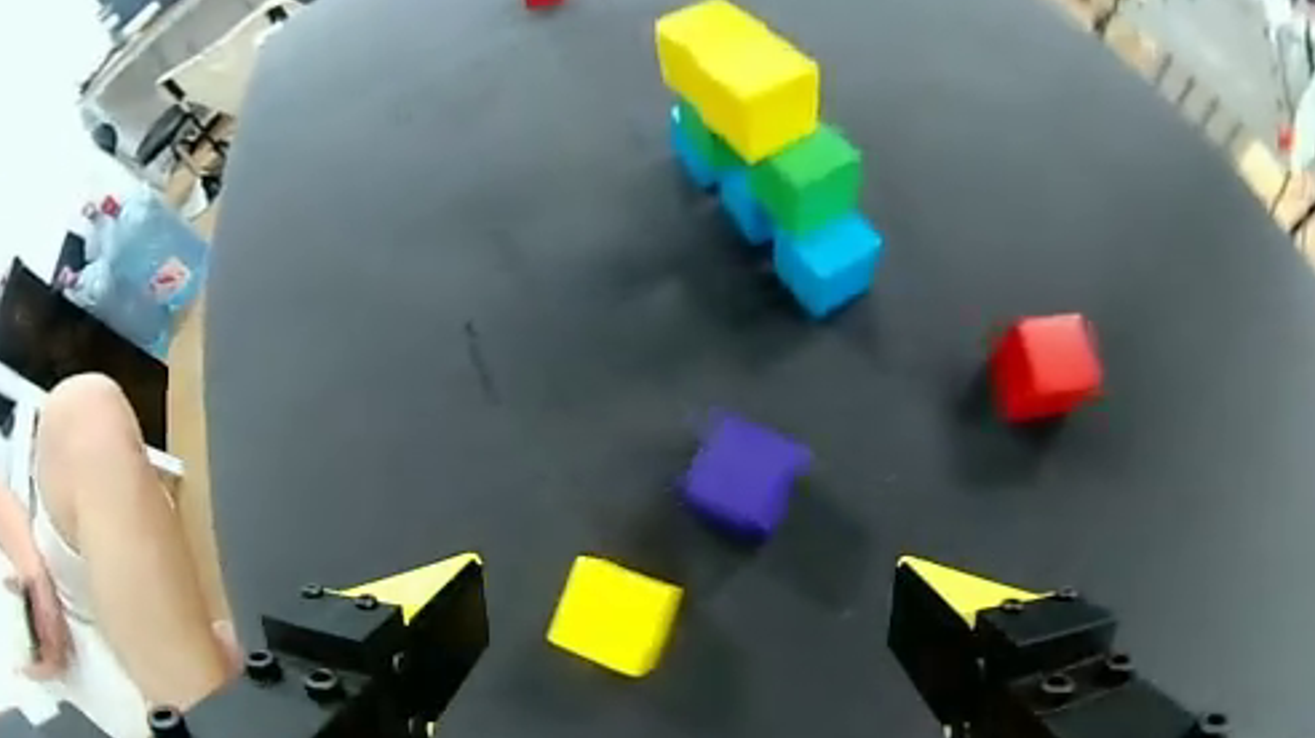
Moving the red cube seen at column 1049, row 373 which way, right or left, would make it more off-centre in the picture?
right
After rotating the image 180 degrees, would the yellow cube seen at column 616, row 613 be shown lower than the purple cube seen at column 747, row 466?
no
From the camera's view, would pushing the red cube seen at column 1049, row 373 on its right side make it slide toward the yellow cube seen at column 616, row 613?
yes
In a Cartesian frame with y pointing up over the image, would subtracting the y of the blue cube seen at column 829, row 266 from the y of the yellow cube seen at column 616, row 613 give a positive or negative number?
negative
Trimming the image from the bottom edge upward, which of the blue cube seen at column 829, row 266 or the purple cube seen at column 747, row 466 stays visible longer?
the blue cube
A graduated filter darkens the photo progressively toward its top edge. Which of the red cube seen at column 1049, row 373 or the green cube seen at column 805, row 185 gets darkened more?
the green cube
